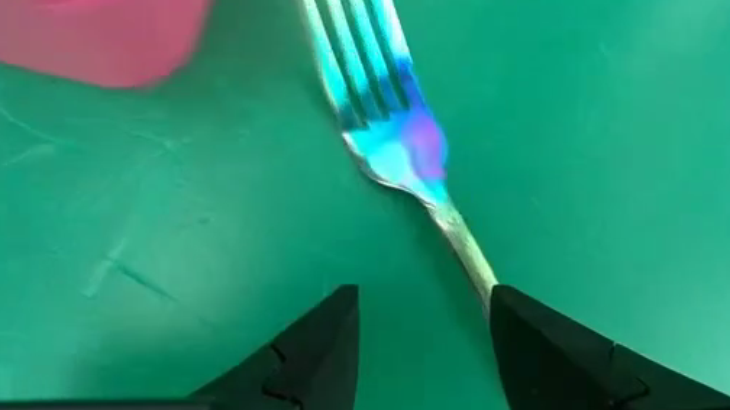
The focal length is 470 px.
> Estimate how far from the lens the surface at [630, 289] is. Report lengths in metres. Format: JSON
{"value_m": 0.127}
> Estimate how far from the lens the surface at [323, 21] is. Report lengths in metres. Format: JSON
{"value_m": 0.125}
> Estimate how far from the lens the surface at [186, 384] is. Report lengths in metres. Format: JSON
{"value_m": 0.111}
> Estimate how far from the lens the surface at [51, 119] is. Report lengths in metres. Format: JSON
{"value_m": 0.119}
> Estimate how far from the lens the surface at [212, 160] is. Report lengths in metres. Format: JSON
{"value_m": 0.122}
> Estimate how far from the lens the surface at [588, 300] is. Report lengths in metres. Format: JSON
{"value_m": 0.125}
